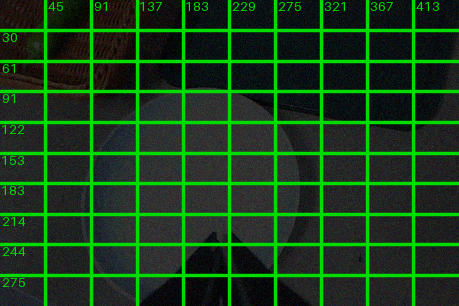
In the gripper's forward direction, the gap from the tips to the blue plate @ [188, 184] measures 9 in.
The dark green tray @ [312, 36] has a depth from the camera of 15 in.
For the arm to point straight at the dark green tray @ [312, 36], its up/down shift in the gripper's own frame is 2 in up.
